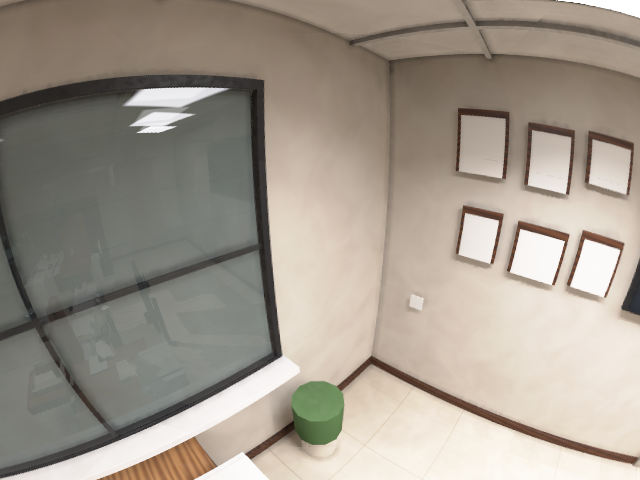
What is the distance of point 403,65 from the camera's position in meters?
1.650

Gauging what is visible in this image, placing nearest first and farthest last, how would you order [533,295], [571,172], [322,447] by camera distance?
[571,172], [533,295], [322,447]

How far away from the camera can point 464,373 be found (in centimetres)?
193.0

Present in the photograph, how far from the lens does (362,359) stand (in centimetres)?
257.5

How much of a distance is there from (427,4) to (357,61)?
71.8 centimetres

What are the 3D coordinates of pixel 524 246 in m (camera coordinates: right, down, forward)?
(1.337, 0.042, 1.363)

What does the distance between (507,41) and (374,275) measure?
2.059 m

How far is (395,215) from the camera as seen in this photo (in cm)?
210.4

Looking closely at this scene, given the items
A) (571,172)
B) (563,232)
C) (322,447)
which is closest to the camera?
(571,172)

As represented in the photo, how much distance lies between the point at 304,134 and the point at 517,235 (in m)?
1.477

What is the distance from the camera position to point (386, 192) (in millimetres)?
2079

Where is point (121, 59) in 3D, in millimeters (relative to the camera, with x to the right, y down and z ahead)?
(-716, -651, 598)

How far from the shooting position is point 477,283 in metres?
1.724

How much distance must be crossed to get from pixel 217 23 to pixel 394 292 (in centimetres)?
234.2

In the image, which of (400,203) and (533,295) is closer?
(533,295)

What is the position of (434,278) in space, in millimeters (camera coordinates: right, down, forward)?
(927, 312, 1984)

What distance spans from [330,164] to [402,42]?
0.980 meters

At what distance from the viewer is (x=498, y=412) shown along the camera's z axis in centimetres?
170.4

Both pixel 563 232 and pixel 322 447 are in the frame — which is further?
pixel 322 447

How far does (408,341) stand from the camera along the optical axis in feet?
7.592

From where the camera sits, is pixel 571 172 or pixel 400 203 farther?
pixel 400 203

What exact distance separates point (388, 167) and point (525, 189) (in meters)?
1.075

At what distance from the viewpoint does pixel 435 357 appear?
212.8 centimetres
